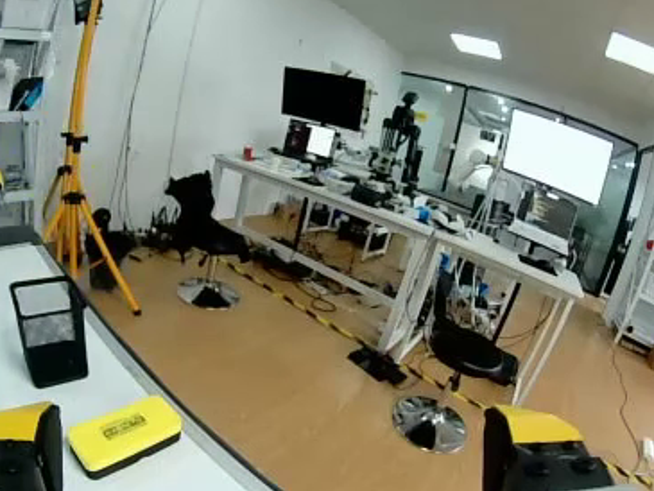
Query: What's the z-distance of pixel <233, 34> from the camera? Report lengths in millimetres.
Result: 2810 mm
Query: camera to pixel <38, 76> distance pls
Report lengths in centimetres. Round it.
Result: 146 cm
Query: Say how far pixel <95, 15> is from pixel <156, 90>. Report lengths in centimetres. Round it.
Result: 114 cm
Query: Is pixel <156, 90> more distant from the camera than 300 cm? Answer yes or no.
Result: no
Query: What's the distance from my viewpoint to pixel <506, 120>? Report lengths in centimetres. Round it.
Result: 504 cm
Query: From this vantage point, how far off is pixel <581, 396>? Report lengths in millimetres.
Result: 1983 mm
